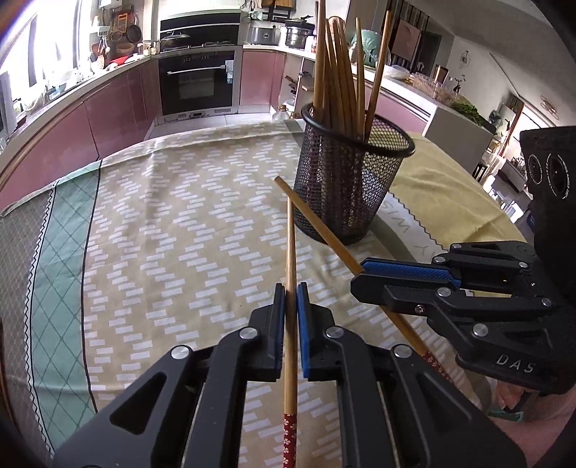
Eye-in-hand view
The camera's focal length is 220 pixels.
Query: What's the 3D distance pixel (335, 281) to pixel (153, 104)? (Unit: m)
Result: The distance is about 2.387 m.
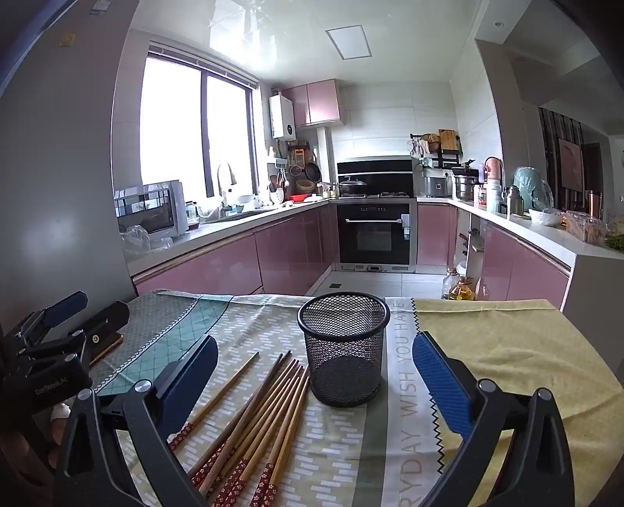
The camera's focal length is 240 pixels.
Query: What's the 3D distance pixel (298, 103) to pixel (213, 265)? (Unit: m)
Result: The distance is about 2.447 m.
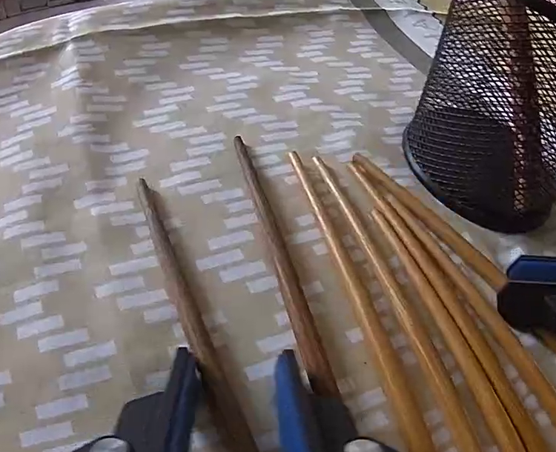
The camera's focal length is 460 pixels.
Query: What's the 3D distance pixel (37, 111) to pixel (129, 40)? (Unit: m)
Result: The distance is about 0.070 m.
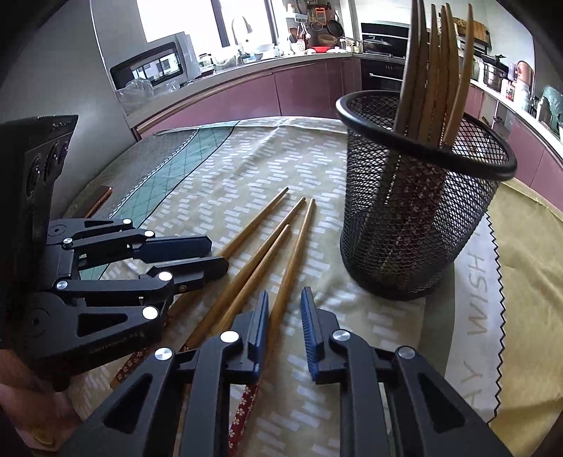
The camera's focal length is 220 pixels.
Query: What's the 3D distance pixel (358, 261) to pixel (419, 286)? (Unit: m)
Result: The distance is about 0.041 m.
